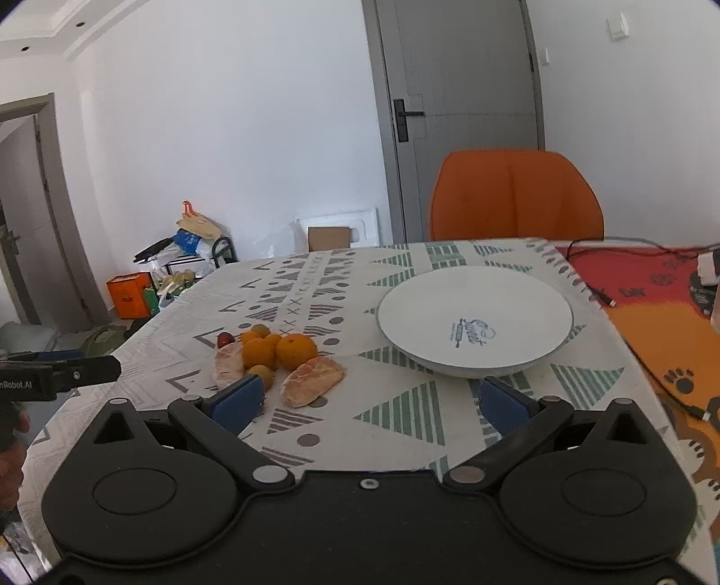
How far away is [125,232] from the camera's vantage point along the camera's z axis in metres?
2.032

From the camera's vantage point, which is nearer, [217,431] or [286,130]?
[217,431]

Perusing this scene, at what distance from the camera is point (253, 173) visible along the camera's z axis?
178.5 centimetres

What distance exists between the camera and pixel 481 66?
137.5cm

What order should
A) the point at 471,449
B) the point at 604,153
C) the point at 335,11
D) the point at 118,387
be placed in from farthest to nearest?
the point at 335,11, the point at 604,153, the point at 118,387, the point at 471,449

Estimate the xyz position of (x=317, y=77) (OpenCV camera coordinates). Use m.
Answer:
(-0.275, -1.177, 1.504)

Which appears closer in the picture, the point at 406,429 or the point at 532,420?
the point at 532,420

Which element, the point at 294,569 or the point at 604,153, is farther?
the point at 604,153

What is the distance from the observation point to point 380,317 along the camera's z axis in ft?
1.134

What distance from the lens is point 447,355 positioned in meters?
0.326

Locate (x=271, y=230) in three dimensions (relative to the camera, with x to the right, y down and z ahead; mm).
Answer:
(-588, -406, 1938)

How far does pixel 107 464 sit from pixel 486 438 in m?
0.248

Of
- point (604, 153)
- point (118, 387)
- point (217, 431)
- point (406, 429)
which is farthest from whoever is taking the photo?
point (604, 153)

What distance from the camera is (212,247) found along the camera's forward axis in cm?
180.1

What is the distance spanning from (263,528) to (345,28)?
6.442ft

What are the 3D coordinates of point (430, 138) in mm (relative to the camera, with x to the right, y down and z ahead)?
(317, -832, 1595)

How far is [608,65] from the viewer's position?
728 millimetres

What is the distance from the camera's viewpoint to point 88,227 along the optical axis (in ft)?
6.305

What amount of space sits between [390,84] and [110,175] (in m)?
2.073

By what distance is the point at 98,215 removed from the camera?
1980 mm

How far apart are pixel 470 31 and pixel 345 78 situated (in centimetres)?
72.5

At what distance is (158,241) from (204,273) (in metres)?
0.604

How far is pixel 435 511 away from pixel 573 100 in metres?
1.611
